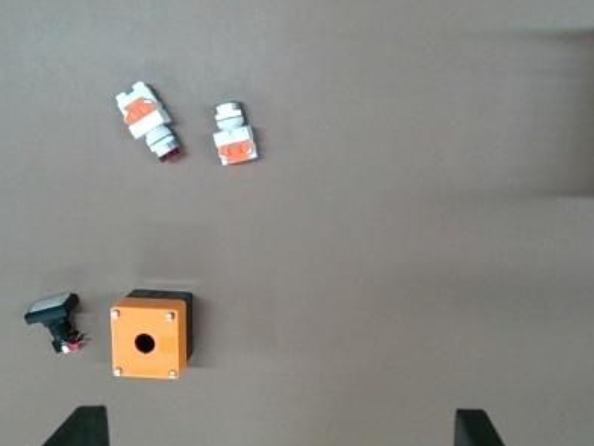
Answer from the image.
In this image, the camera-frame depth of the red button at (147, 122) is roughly 61 cm.
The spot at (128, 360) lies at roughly 63 cm from the camera.
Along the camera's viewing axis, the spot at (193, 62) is 62 cm out.
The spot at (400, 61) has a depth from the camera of 61 cm.
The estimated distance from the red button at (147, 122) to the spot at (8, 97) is 17 cm.
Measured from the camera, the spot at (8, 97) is 65 cm away.
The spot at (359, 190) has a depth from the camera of 64 cm.
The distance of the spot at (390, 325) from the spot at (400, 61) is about 29 cm.
